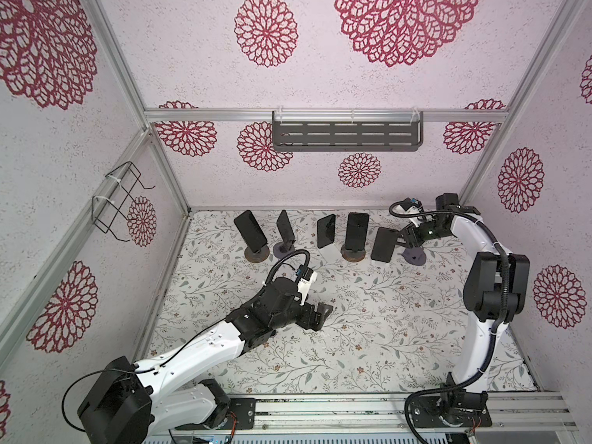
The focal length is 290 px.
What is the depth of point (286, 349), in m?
0.867
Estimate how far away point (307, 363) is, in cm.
83.9
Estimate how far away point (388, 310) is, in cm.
94.8
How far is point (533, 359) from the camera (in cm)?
88.3
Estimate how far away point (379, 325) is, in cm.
91.4
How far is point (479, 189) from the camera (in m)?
1.164
